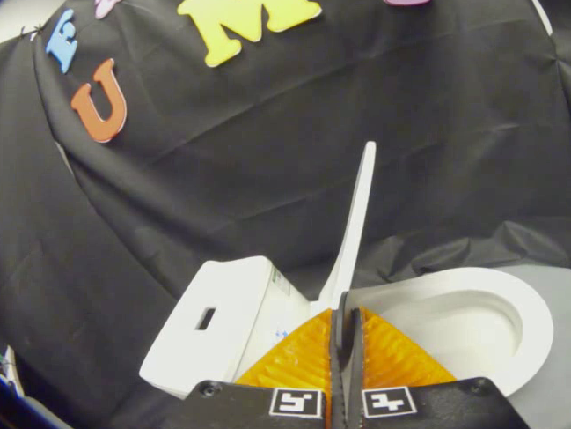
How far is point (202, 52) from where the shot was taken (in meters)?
0.761

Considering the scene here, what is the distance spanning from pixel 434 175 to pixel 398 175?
0.438ft

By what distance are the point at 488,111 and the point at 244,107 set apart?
82.1 centimetres

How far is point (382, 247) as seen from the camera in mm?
1171

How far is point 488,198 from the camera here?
0.883m

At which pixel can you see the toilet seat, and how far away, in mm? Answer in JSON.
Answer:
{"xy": [481, 318], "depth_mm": 377}

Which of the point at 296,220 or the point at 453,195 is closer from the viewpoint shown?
the point at 453,195

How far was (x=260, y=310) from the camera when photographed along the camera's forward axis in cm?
48.3

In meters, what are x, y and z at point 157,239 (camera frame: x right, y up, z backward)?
(-0.660, -0.147, -1.329)

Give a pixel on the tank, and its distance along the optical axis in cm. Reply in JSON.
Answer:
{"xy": [223, 314], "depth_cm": 47.2}

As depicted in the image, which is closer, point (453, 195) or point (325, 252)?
point (453, 195)

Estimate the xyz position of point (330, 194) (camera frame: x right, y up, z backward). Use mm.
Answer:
(164, 85, -1036)

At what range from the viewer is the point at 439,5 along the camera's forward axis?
0.517m

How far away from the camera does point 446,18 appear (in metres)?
0.541

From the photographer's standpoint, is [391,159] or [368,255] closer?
[391,159]

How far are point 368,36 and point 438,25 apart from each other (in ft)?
0.749

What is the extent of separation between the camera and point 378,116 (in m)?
0.819

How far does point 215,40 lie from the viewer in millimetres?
723

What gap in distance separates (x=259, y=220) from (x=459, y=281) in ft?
2.787

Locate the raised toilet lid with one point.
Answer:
(355,221)
